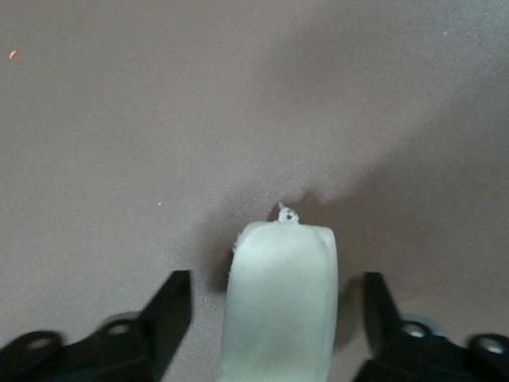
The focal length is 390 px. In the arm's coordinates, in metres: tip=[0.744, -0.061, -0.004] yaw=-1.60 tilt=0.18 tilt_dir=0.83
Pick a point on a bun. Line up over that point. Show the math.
Bun: at (281, 306)
Going straight down, the gripper lands at: (276, 302)
Gap right in the image ≈ 0.010 m
Gap up in the image ≈ 0.013 m
Image right, in the arm's axes = (cos(yaw), sin(yaw)) = (cos(-1.60), sin(-1.60)) = (-0.029, -1.000)
Image up, in the arm's axes = (-sin(yaw), cos(yaw)) = (1.000, -0.029)
Move = gap right * image right + gap up * image up = 0.010 * (-0.029, -1.000) + 0.013 * (1.000, -0.029) = (0.013, -0.010) m
New position = tip + move = (0.744, -0.061) + (0.013, -0.010) = (0.757, -0.071) m
Distance to move = sqrt(0.013^2 + (-0.010)^2) = 0.016 m
Already lined up (within 0.02 m)? 0.016 < 0.02, so yes
